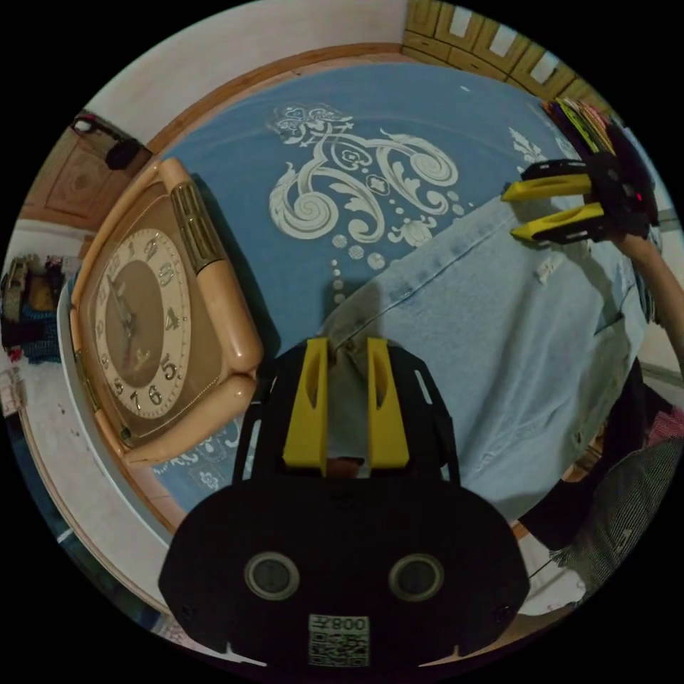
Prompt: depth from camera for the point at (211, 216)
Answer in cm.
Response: 21.5

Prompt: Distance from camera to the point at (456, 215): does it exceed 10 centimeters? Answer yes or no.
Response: Yes.

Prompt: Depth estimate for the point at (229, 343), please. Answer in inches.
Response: 6.6

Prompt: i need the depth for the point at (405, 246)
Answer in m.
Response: 0.222

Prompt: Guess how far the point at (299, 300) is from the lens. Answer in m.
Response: 0.233

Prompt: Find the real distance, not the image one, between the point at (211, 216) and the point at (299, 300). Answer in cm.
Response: 19.3

